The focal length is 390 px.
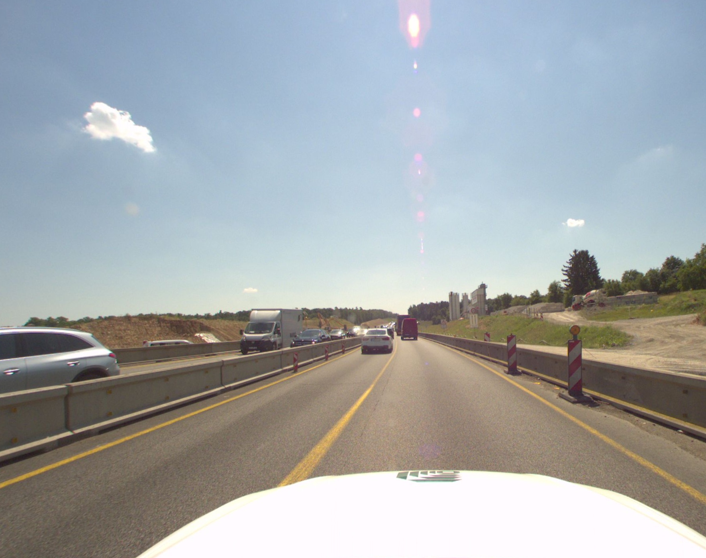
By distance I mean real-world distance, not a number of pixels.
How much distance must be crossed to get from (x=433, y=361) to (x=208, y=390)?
32.6 feet

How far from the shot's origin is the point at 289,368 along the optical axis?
14.2 m

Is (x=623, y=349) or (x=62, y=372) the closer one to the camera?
(x=62, y=372)

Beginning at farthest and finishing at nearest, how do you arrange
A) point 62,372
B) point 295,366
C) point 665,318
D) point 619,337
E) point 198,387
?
point 665,318
point 619,337
point 295,366
point 198,387
point 62,372

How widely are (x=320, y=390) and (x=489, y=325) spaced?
61182 millimetres

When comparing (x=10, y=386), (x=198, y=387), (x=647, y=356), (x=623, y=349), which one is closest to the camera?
(x=10, y=386)

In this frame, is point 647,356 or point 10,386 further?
point 647,356

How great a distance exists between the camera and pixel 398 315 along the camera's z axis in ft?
246

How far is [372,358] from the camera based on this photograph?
1937 cm

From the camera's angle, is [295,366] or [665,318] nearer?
[295,366]

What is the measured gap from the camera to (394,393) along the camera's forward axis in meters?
8.78

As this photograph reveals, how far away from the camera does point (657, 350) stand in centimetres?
1748

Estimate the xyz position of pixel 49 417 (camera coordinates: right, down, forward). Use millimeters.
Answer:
(-3896, 1831, 5721)

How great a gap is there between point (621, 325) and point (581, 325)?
5.07 meters

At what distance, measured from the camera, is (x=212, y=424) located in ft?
22.3

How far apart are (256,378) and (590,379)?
350 inches

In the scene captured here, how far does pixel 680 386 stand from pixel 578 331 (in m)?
31.7

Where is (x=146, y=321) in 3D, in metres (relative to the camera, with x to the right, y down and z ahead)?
(-37.98, 8.52, 81.41)

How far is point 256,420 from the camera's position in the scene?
670cm

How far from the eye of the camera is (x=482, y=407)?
665 cm

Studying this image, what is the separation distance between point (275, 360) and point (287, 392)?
3841mm

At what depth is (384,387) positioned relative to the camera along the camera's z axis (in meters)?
9.72

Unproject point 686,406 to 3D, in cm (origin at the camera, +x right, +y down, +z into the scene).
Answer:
(460, 171, 446)
